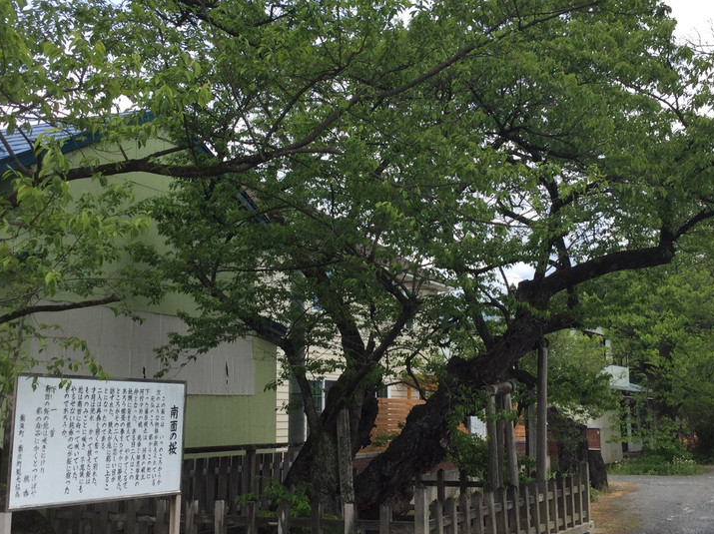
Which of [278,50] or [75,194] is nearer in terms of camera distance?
[278,50]

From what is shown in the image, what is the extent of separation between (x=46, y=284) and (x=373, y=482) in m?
7.69

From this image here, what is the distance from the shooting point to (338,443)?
11.0 m

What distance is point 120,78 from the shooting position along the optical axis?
5.98 m

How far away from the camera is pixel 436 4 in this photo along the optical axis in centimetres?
1001

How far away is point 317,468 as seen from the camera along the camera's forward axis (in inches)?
439

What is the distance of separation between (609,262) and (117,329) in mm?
7425

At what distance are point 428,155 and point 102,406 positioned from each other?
4196 millimetres

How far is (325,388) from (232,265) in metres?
6.16

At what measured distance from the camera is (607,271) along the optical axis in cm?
1180

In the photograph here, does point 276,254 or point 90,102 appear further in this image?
point 276,254

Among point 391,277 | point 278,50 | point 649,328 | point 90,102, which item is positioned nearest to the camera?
point 90,102

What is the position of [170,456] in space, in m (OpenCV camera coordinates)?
(-1.78, 1.82, 7.70)

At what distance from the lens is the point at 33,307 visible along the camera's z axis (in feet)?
21.0

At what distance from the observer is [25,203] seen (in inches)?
196

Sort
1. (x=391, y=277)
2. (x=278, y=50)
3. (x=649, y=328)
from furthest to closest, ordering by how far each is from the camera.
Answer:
(x=649, y=328) → (x=391, y=277) → (x=278, y=50)

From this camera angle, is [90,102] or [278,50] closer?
[90,102]

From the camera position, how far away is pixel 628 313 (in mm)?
14737

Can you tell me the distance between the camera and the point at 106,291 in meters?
11.6

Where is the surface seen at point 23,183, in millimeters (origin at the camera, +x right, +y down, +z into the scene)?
(-2100, -531, 5105)

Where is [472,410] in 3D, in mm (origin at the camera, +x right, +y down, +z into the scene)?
(1634, 2022, 11031)

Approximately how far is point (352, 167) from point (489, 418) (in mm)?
4605

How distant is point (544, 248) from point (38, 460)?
21.9 feet
